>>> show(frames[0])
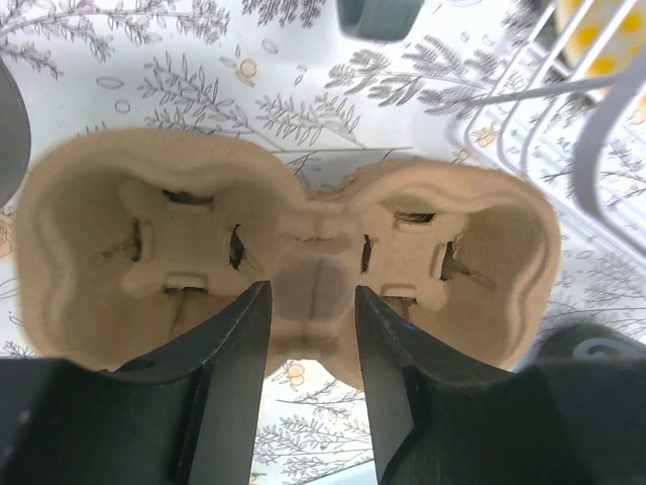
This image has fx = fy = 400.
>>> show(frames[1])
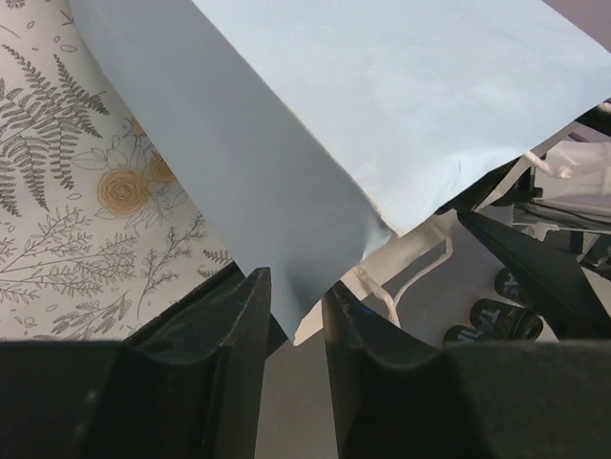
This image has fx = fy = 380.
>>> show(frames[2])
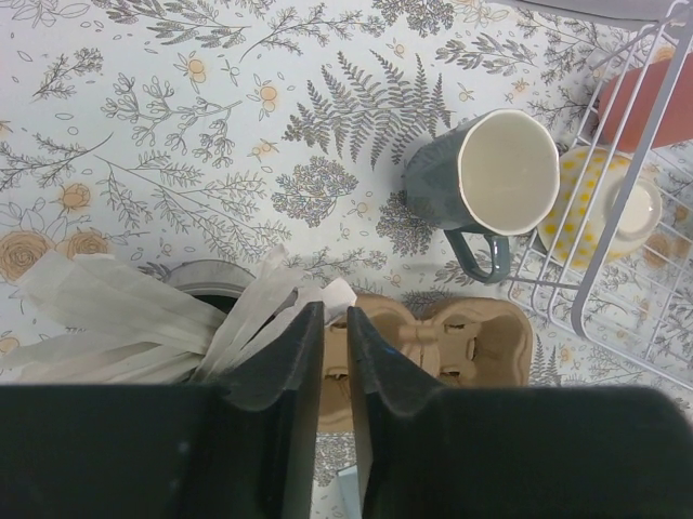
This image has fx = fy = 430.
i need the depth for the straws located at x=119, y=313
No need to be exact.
16 centimetres.
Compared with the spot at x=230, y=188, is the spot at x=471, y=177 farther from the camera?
Nope.
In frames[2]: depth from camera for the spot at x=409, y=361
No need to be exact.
9 centimetres.
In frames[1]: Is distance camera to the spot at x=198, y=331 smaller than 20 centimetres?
Yep.
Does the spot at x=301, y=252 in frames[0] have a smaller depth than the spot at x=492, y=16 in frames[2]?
Yep.
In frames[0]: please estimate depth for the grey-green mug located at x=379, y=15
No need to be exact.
10 centimetres.
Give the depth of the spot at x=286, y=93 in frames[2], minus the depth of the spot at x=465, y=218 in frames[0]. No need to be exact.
15 centimetres.
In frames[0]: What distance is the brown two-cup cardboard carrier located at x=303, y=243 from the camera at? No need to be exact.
15 centimetres.
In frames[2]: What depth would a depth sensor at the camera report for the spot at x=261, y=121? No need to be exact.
35 centimetres.
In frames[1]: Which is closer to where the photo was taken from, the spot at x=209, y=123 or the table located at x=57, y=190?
The spot at x=209, y=123.
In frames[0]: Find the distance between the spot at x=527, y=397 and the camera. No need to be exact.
4 centimetres.
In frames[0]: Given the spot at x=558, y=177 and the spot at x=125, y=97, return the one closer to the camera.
The spot at x=125, y=97.
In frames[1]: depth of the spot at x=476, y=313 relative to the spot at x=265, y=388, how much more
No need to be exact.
27 centimetres.
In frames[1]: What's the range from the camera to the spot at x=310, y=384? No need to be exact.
50 centimetres.
